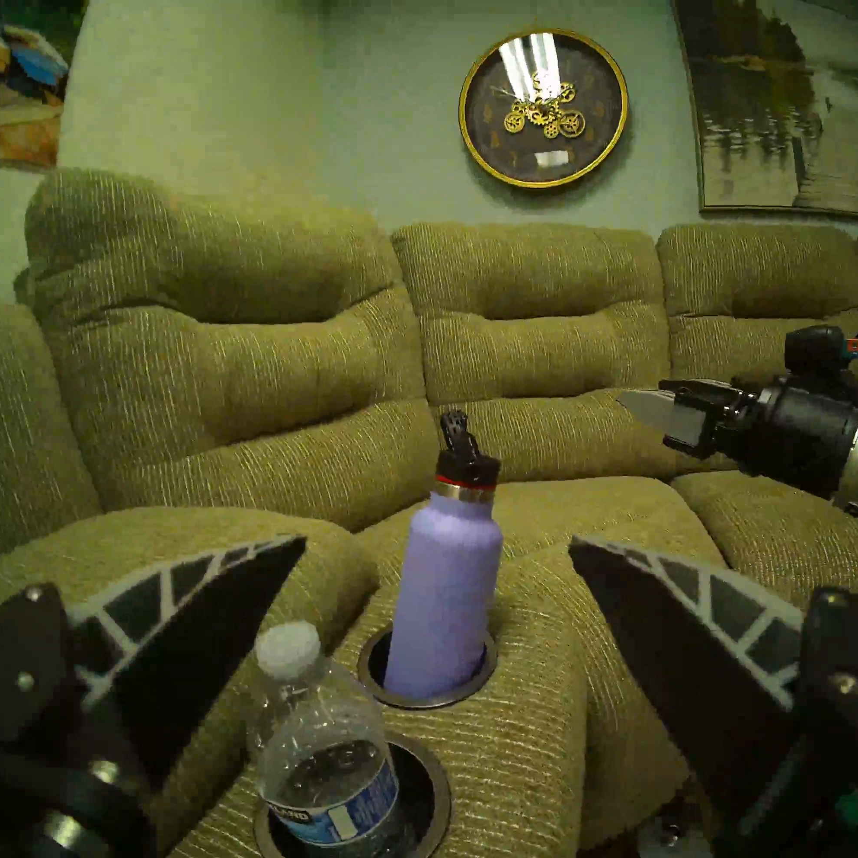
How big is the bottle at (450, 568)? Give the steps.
Physical span ≈ 19.1 cm
Edges: (428, 698), (473, 435)
Apparent span = √((473 - 428)² + (698 - 435)²) = 267 px
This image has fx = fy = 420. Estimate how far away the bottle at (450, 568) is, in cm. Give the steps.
Depth = focal length · physical span / apparent span = 420 · 19.1 / 267 = 30.0 cm
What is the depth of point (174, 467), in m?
0.555
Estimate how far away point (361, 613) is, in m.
0.379
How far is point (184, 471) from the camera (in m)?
0.562
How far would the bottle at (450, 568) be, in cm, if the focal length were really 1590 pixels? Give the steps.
Depth = focal length · physical span / apparent span = 1590 · 19.1 / 267 = 113.7 cm
